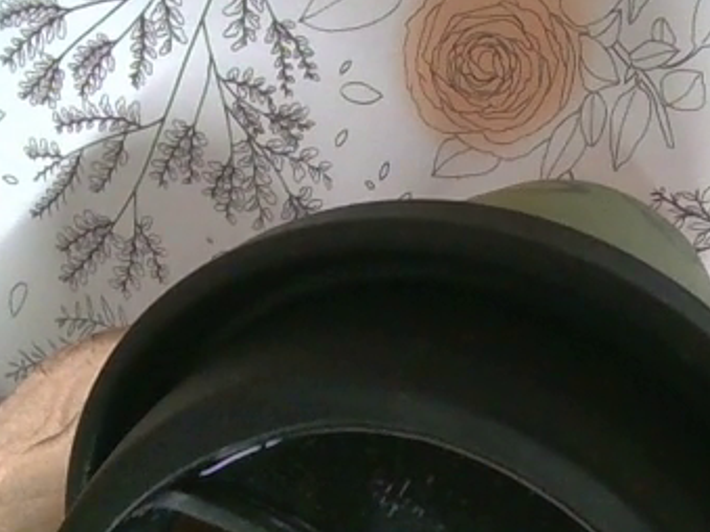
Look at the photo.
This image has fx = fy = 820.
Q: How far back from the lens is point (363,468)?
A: 7.0 centimeters
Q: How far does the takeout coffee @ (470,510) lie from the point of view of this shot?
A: 6.7 centimeters
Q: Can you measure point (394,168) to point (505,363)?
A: 12.8 centimeters
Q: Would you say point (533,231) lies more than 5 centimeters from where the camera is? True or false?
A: True
